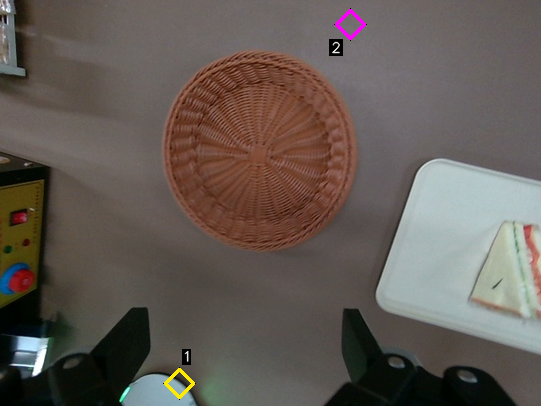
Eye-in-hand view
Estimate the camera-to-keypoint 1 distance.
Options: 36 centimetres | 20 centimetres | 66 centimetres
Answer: 66 centimetres
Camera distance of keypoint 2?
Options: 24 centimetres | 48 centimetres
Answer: 48 centimetres
